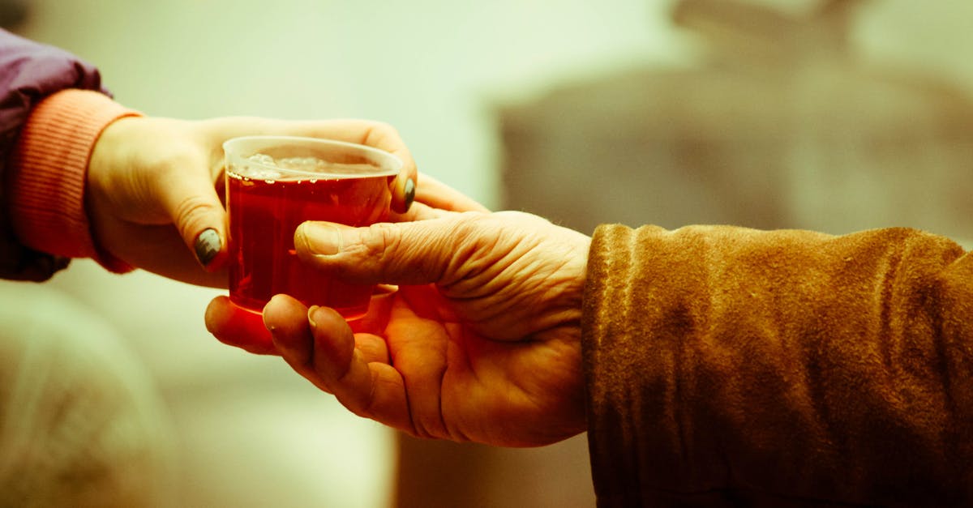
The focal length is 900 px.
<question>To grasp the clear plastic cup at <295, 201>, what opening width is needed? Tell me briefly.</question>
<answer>Something like 2.7 inches.</answer>
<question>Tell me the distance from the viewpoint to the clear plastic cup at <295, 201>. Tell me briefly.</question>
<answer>Roughly 12.6 inches.</answer>
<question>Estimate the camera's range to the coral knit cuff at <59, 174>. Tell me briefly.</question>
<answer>Close to 17.0 inches.</answer>
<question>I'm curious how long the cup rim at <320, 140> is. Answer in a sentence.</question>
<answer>I'd put the cup rim at <320, 140> at 2.8 inches.</answer>
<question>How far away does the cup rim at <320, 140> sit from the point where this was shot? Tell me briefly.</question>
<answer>Maybe 14.0 inches.</answer>
